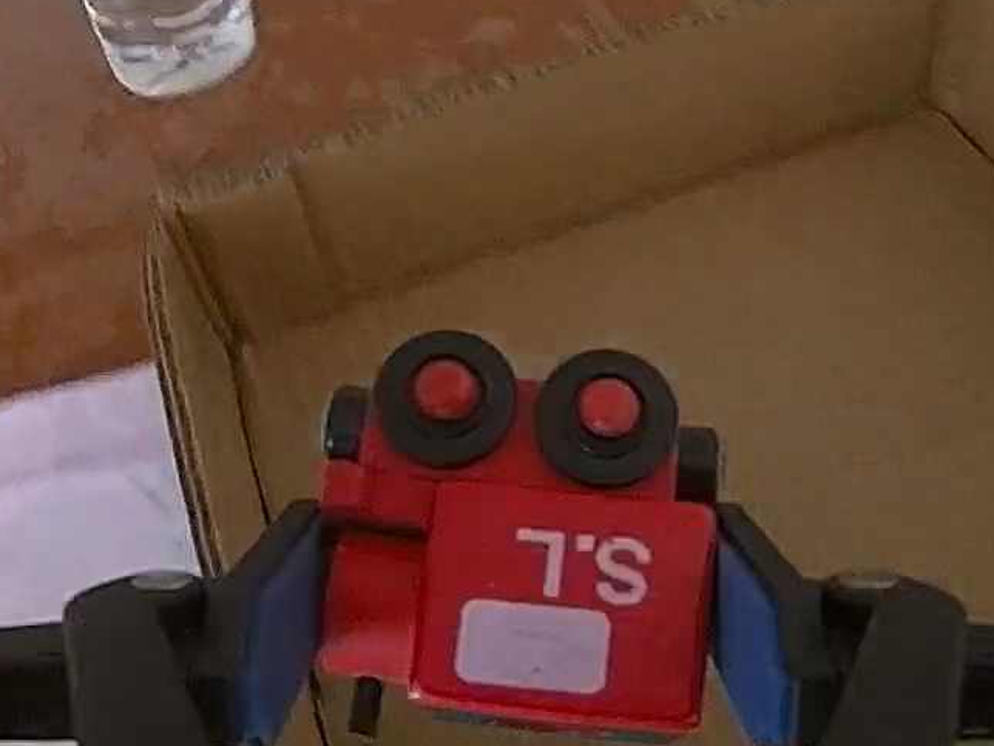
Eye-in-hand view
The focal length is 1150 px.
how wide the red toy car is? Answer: About 4.7 centimeters.
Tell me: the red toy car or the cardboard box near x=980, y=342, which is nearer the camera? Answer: The red toy car.
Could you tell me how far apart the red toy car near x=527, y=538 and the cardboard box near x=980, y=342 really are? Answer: About 21.2 centimeters.
